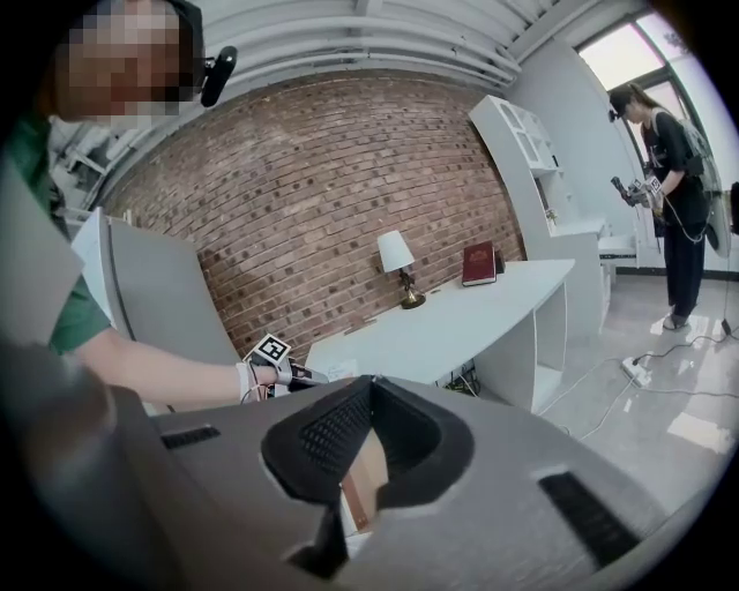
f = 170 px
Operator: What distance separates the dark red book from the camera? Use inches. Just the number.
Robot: 29.9
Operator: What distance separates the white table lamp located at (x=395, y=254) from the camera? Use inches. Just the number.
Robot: 30.9
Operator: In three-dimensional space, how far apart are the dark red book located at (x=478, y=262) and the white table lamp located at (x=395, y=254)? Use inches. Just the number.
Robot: 16.0
